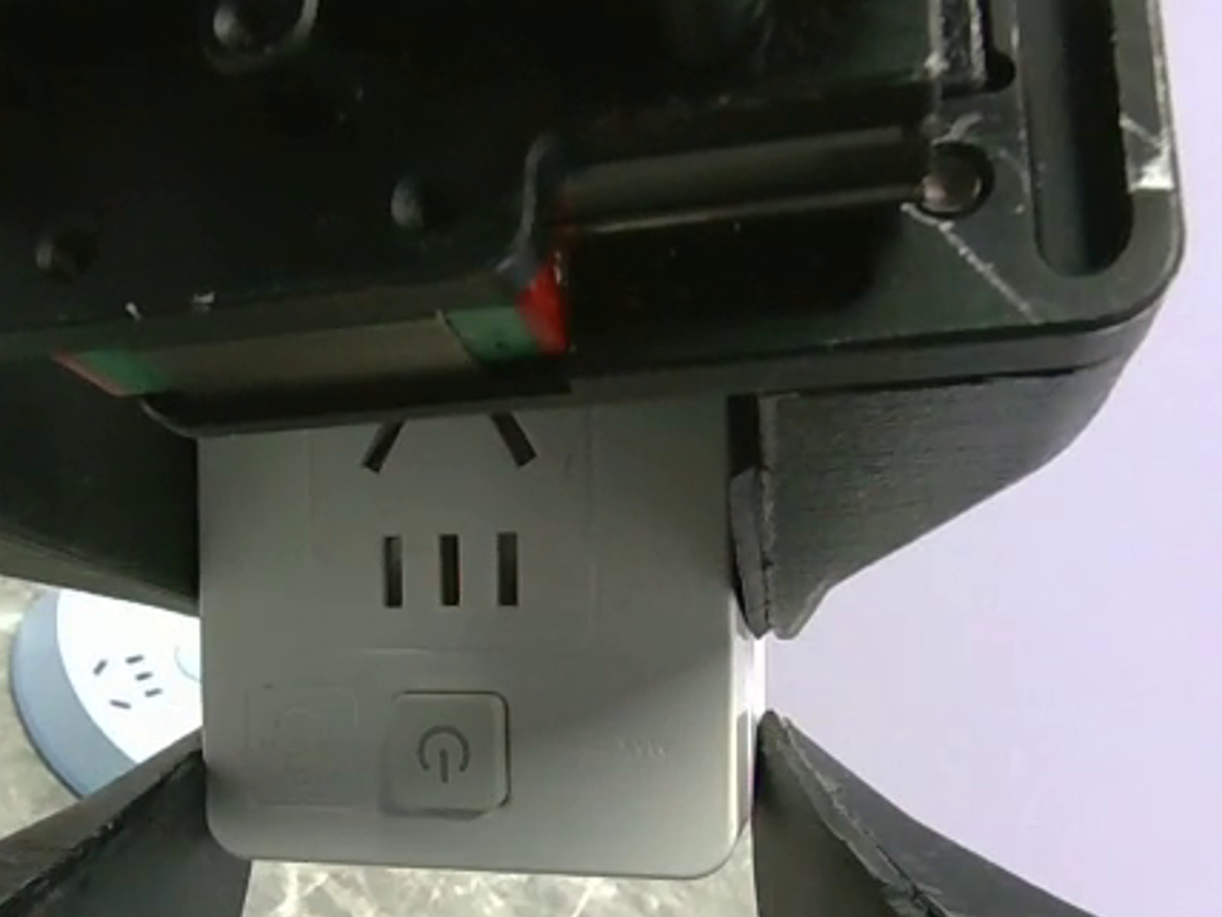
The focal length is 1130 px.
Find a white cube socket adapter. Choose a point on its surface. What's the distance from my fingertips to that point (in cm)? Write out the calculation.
Where the fingertips would meet: at (494, 744), depth ~ 14.9 cm
White cube socket adapter: at (486, 661), depth ~ 11.5 cm
Ahead = object depth - fingertip depth = 11.5 - 14.9 = -3.4 cm
Right of the fingertips ~ 0.0 cm
Down from the fingertips ~ -1.3 cm
Total distance = sqrt(ahead**2 + right**2 + down**2) = sqrt((-3.4)**2 + 0.0**2 + (-1.3)**2) = 3.6 cm
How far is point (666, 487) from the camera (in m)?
0.111
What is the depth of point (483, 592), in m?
0.115
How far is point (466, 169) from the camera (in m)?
0.054
